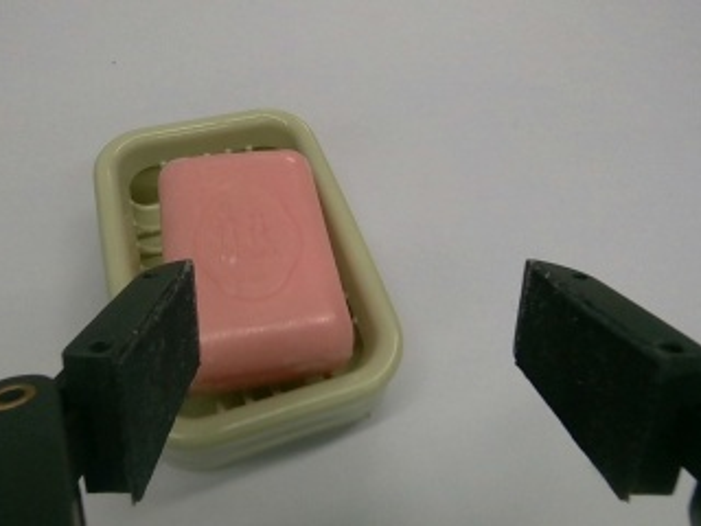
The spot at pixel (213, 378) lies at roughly 13cm from the camera.
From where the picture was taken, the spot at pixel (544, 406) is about 18cm away.
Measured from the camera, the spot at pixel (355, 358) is 15cm away.
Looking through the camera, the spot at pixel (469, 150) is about 24cm away.
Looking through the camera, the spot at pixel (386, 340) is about 15cm away.
